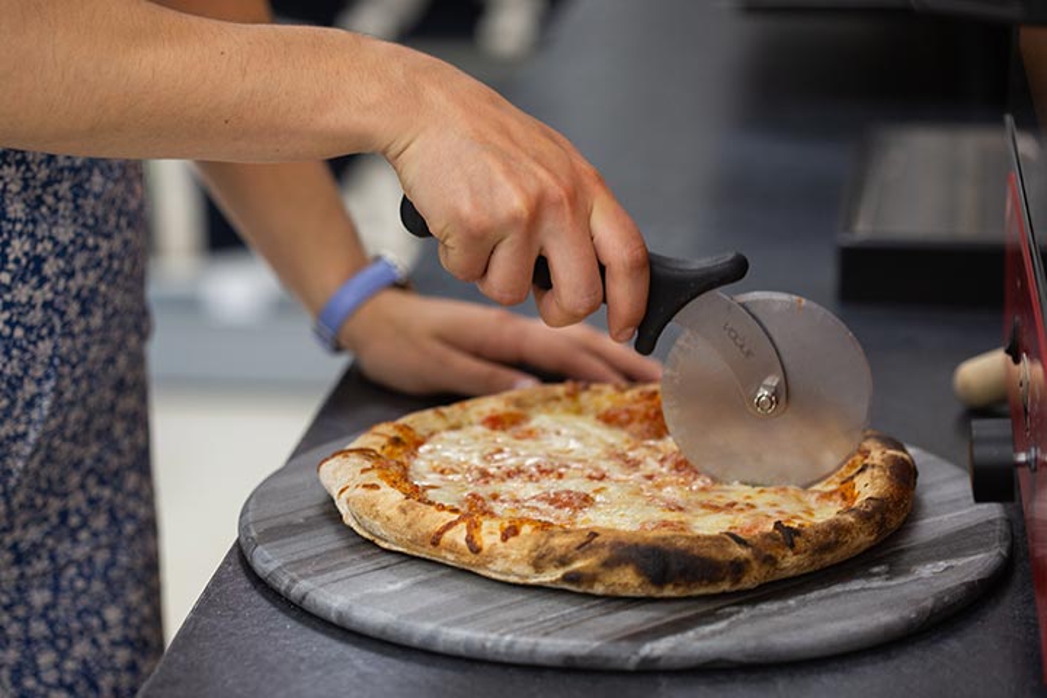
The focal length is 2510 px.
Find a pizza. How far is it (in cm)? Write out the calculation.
Location: (602, 496)
Edges: (319, 470), (899, 522)
Apparent size = √((899 - 319)² + (522 - 470)²) = 582 px
Actual size ≈ 27.8 cm
Distance from the camera = focal length × actual size / apparent size = 2510 × 27.8 / 582 = 119.9 cm
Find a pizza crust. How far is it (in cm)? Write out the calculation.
Location: (598, 550)
Edges: (327, 489), (895, 528)
Apparent size = √((895 - 327)² + (528 - 489)²) = 569 px
Actual size ≈ 25.8 cm
Distance from the camera = focal length × actual size / apparent size = 2510 × 25.8 / 569 = 113.8 cm
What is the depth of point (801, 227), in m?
1.788
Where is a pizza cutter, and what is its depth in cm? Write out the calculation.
Location: (745, 372)
Edges: (404, 198), (858, 442)
Apparent size = √((858 - 404)² + (442 - 198)²) = 515 px
Actual size ≈ 25.1 cm
Distance from the camera = focal length × actual size / apparent size = 2510 × 25.1 / 515 = 122.3 cm
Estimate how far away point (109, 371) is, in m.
1.427
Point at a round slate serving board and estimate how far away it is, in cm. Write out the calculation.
Location: (607, 624)
Edges: (252, 566), (979, 589)
Apparent size = √((979 - 252)² + (589 - 566)²) = 727 px
Actual size ≈ 32.5 cm
Distance from the camera = focal length × actual size / apparent size = 2510 × 32.5 / 727 = 112.2 cm
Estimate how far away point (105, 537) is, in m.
1.432
